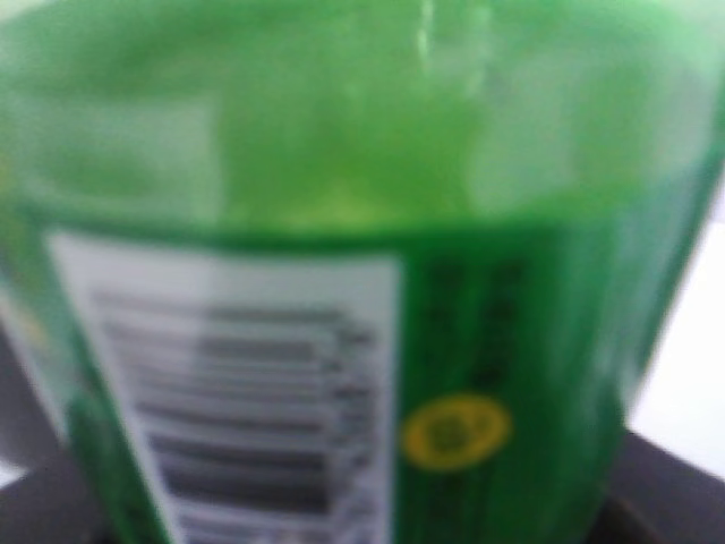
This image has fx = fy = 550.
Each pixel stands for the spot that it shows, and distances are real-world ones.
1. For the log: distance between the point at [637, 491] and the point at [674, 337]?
about 6.5 inches
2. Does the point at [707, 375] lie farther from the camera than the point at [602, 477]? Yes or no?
yes
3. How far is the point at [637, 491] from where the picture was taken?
about 2.5 inches
